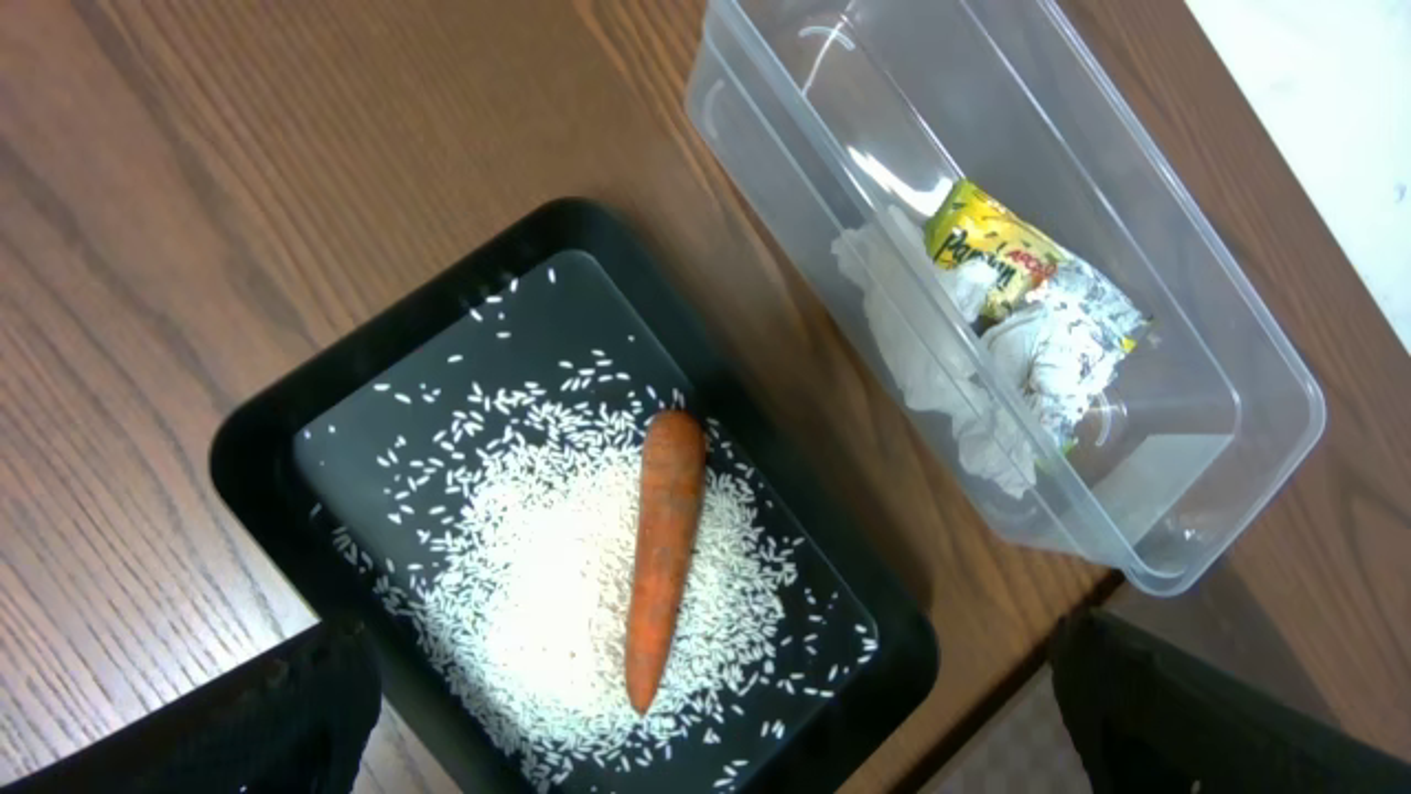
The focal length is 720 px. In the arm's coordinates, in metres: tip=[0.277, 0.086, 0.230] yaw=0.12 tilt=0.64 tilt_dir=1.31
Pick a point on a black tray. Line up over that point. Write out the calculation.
Black tray: pixel (292, 466)
Where the gripper would land: (568, 538)
Gap right in the image ≈ -0.114 m
Gap up in the image ≈ 0.029 m
Image right, in the arm's axes = (cos(yaw), sin(yaw)) = (cos(0.12), sin(0.12)) = (0.993, 0.120)
Image up, in the arm's axes = (-sin(yaw), cos(yaw)) = (-0.120, 0.993)
Move = gap right × image right + gap up × image up = -0.114 × (0.993, 0.120) + 0.029 × (-0.120, 0.993) = (-0.117, 0.015) m
New position = tip + move = (0.277, 0.086) + (-0.117, 0.015) = (0.160, 0.101) m
Distance to move = √((-0.117)² + 0.015²) = 0.118 m
Lined up before moving (within 0.02 m)? 0.118 ≥ 0.02, so no
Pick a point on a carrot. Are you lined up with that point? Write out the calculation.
Carrot: pixel (673, 451)
Where the gripper would land: (568, 538)
Gap right in the image ≈ 0.042 m
Gap up in the image ≈ 0.038 m
Image right, in the arm's axes = (cos(yaw), sin(yaw)) = (cos(0.12), sin(0.12)) = (0.993, 0.120)
Image up, in the arm's axes = (-sin(yaw), cos(yaw)) = (-0.120, 0.993)
Move = gap right × image right + gap up × image up = 0.042 × (0.993, 0.120) + 0.038 × (-0.120, 0.993) = (0.037, 0.043) m
New position = tip + move = (0.277, 0.086) + (0.037, 0.043) = (0.314, 0.129) m
Distance to move = √(0.037² + 0.043²) = 0.057 m
Lined up (within 0.02 m)? 0.057 ≥ 0.02, so no
